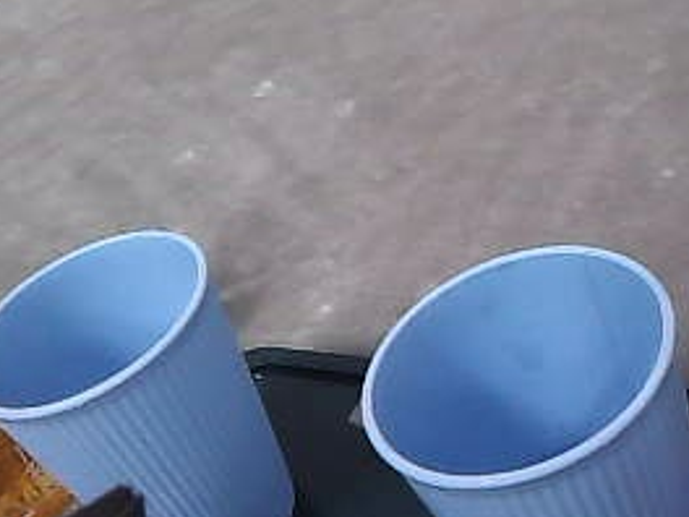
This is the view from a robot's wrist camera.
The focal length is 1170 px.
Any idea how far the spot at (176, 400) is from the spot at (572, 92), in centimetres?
29.2 centimetres
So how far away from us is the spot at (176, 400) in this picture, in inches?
14.4 inches
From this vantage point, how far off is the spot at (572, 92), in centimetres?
57.4 centimetres
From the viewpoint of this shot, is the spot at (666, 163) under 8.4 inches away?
nope
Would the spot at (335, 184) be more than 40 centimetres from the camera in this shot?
yep
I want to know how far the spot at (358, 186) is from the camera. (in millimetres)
585 millimetres
